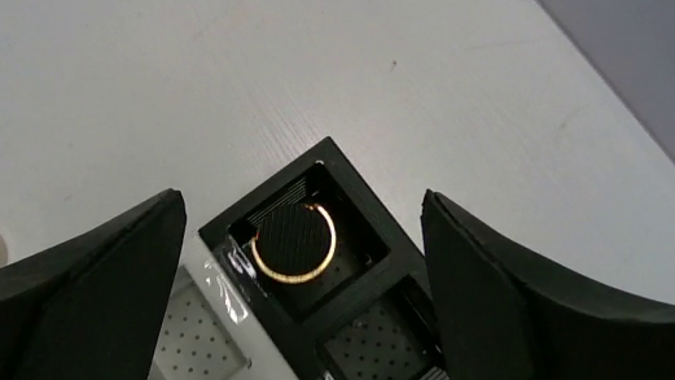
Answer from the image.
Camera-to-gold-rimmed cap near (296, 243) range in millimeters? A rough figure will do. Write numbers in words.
Two hundred sixty-one millimetres
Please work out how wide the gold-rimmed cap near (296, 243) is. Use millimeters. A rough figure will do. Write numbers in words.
Forty-one millimetres
